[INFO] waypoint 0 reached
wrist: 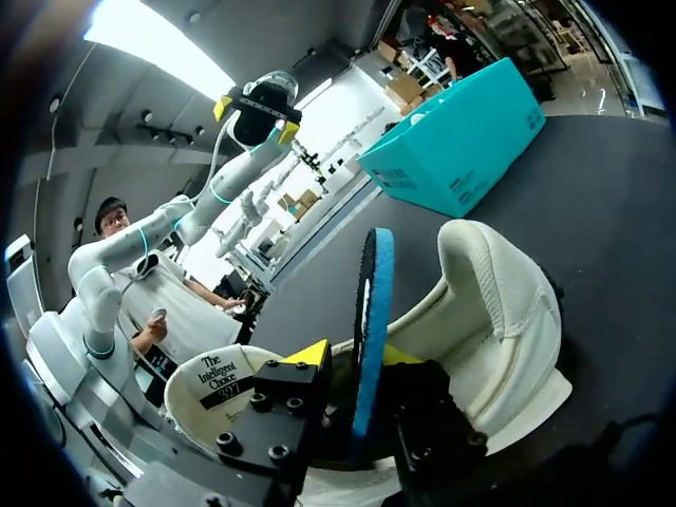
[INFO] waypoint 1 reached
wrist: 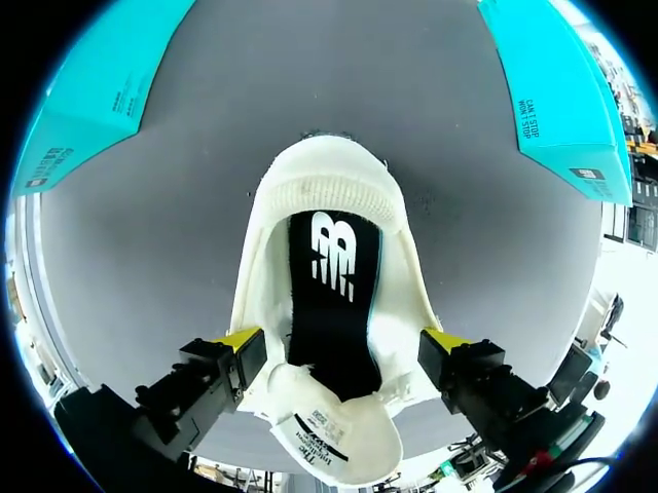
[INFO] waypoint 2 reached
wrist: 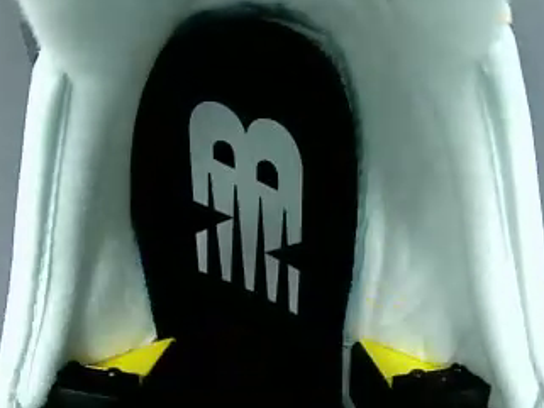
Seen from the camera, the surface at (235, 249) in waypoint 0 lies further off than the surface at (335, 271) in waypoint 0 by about 1.31 m.
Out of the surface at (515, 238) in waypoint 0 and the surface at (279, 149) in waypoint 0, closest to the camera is the surface at (515, 238) in waypoint 0.
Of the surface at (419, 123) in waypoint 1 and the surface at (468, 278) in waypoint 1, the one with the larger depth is the surface at (468, 278) in waypoint 1.
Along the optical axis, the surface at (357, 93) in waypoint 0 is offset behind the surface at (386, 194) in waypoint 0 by 3.13 m.
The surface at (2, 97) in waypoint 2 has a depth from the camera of 0.13 m.
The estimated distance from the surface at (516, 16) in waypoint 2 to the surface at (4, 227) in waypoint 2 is 0.25 m.
